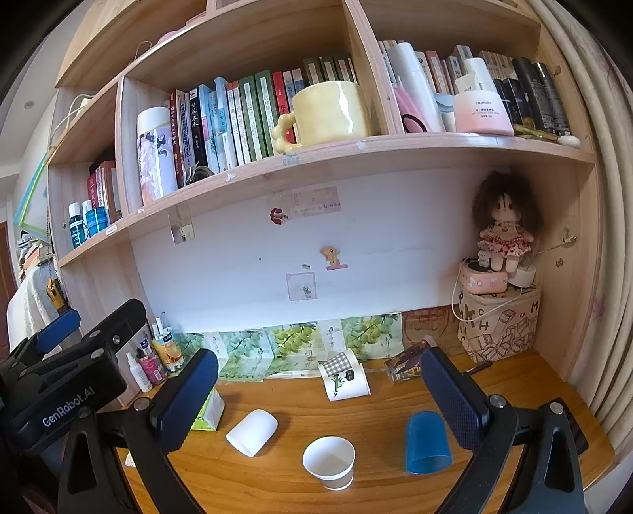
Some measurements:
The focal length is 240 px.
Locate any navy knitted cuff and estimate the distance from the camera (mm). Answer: Not in the image
Estimate how far from the lens the surface at (256, 213) is. Measure in mm. Roughly is fine. Number only. Answer: 561
I need to know which of the white paper cup seen at (329, 463) and the surface at (514, 303) is farther from the camera. Answer: surface at (514, 303)
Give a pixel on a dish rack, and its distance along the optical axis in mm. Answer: No dish rack visible
What's the as-the-crow-flies distance from the blue cup seen at (427, 442) to the surface at (318, 234)? Measure in mm. Roughly is fine. Number only. Answer: 475
